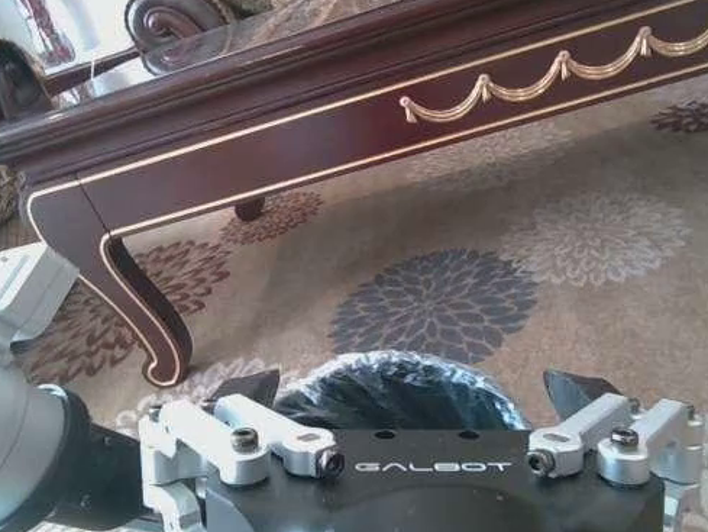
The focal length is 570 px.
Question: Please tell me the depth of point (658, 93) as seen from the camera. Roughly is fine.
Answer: Roughly 5 ft

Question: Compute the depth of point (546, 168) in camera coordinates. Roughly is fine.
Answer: Roughly 4 ft

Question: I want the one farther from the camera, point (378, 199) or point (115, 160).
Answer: Point (378, 199)

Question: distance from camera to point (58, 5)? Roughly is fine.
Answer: Roughly 9 ft

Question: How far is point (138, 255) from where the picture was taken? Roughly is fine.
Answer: Roughly 6 ft

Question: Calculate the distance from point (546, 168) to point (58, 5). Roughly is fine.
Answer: Roughly 8 ft

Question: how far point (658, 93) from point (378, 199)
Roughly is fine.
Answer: Roughly 3 ft

